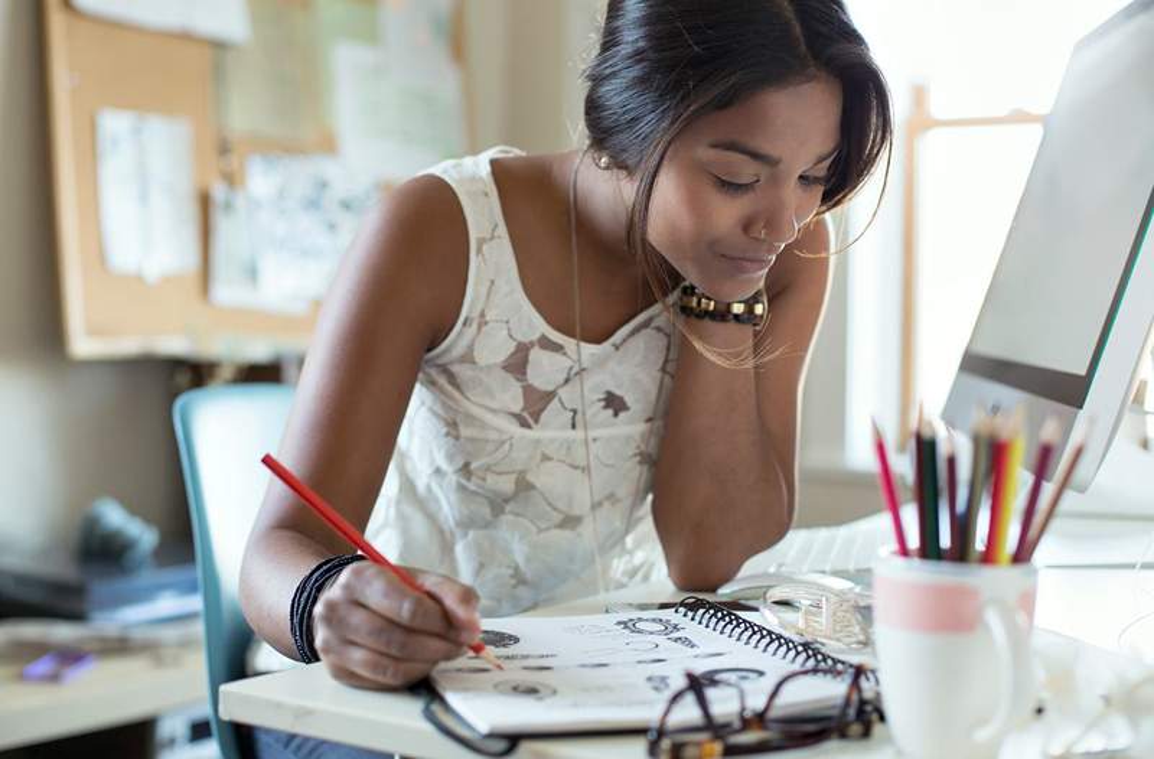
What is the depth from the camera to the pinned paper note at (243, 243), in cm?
225.8
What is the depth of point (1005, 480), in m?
0.551
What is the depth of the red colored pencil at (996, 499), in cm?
55.5
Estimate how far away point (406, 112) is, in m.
2.588
